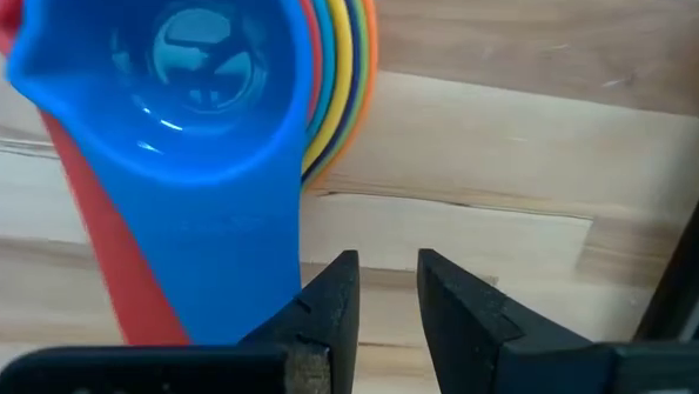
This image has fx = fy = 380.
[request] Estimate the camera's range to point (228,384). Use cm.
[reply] 3.5
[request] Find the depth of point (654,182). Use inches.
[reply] 7.0
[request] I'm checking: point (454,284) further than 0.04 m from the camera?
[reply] yep
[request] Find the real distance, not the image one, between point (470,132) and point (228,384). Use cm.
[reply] 14.9
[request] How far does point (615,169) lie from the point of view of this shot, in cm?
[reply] 17.3
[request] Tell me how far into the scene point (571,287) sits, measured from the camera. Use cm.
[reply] 19.6
